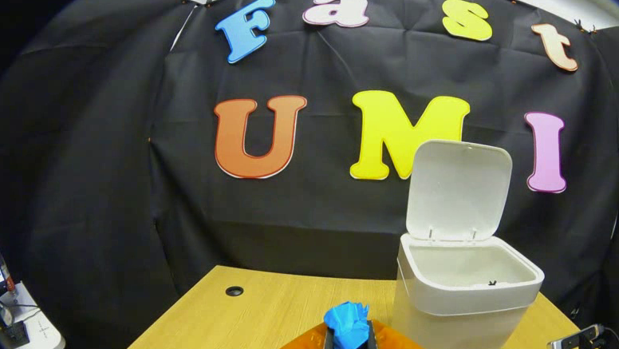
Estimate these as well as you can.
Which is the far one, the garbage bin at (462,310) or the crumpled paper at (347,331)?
garbage bin

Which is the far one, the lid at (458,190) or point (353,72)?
point (353,72)

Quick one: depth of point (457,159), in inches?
14.6

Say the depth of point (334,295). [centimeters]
65.5

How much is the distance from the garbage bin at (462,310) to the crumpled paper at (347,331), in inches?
8.2

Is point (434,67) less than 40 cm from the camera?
no

